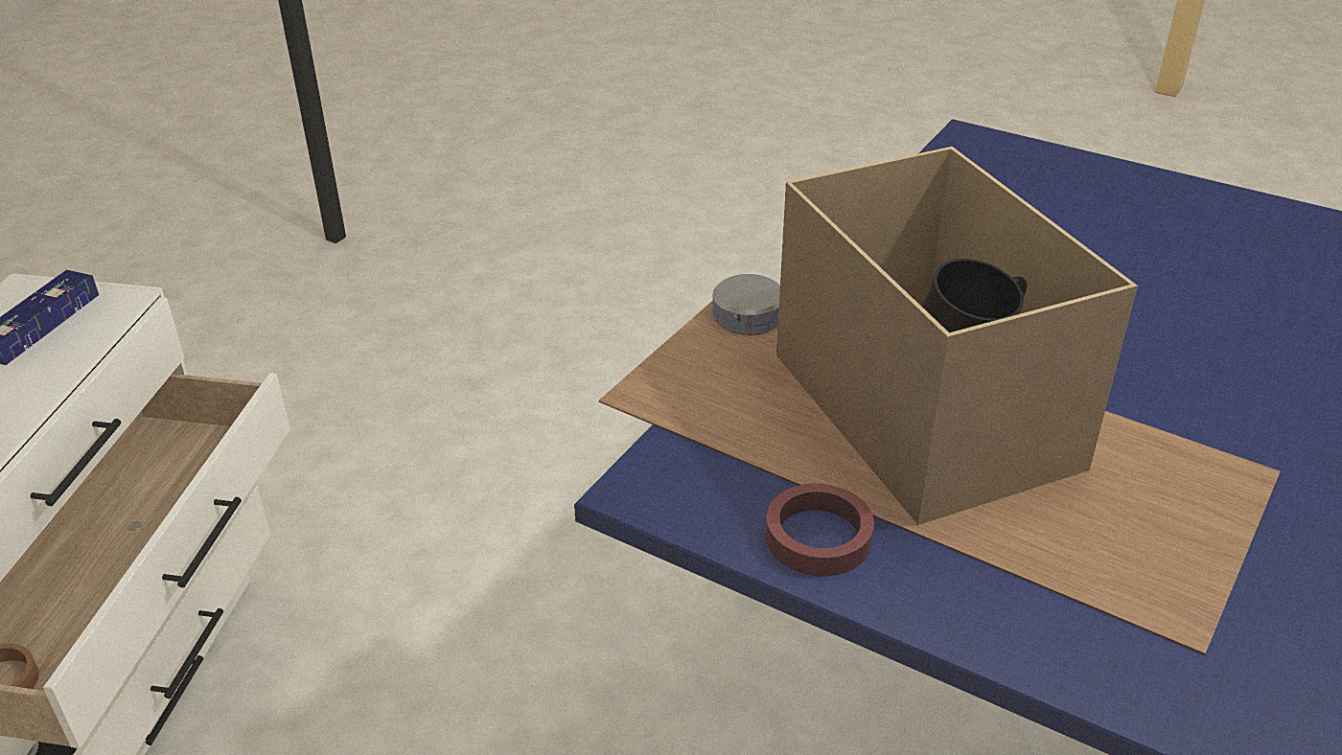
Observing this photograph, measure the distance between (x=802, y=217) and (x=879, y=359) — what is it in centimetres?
17.8

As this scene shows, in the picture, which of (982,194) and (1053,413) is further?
(982,194)

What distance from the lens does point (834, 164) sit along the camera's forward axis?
351.5 cm

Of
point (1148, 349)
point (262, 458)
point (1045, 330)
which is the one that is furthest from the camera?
point (262, 458)

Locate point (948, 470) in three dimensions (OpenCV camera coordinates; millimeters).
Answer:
(258, 87, 1161)

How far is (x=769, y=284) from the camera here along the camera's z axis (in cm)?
146.5

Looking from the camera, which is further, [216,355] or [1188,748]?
[216,355]

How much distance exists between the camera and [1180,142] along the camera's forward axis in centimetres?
361.3

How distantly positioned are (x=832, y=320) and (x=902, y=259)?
189mm

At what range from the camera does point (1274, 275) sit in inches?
60.79

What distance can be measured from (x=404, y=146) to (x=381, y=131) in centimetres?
12.9

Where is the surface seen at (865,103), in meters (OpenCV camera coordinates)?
(0.596, -0.841, 3.831)

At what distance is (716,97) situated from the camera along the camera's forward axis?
3876 mm

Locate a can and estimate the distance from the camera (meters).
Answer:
(747, 304), 1.431 meters

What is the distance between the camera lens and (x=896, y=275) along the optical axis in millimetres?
1409

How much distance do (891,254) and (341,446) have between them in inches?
59.03

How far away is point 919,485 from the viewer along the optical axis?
1.17 metres

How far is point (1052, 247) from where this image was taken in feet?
3.98
